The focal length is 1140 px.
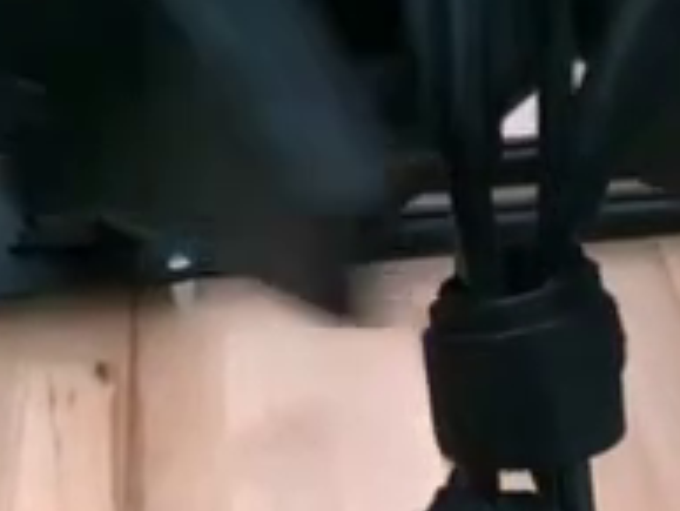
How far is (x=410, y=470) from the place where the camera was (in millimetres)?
500

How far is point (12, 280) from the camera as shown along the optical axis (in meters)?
0.574

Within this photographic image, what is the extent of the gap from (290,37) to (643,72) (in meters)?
0.038

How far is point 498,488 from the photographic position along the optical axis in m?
0.107

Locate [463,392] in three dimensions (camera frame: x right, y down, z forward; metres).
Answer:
(0.012, 0.013, 0.107)

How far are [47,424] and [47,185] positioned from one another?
390mm

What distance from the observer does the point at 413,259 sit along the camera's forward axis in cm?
60.9

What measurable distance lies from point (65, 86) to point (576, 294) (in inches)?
2.81

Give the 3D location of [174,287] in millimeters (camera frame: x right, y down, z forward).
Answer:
(-85, 17, 596)

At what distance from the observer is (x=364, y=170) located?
9.8cm

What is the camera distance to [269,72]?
0.107 m

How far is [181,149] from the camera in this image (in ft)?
0.398

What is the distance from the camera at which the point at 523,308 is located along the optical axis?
0.347 ft

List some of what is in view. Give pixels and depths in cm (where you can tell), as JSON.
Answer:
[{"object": "strap", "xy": [523, 396], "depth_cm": 10.5}, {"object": "bundled black USB cable", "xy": [498, 100]}]

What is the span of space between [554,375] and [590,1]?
0.202ft
